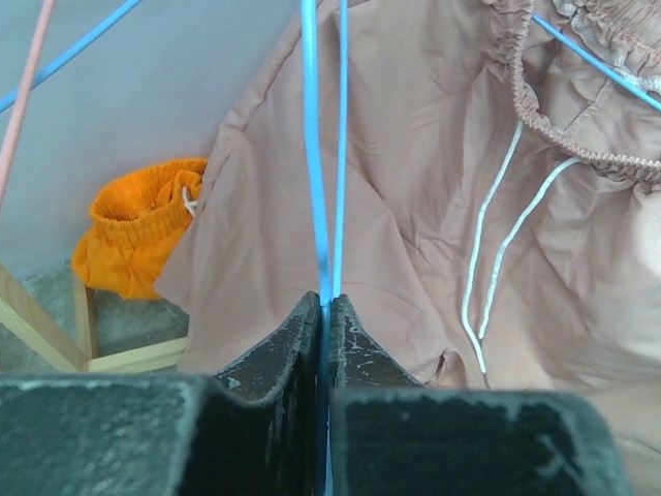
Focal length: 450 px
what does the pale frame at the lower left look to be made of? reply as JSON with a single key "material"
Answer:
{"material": "wood"}
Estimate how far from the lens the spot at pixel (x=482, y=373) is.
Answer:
The range from the camera to the spot at pixel (x=482, y=373) is 43.9 cm.
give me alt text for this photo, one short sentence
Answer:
A dark gripper holds a blue line in front of a large dusty-pink garment, with a smaller orange one behind.
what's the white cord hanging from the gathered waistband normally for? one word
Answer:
tightening
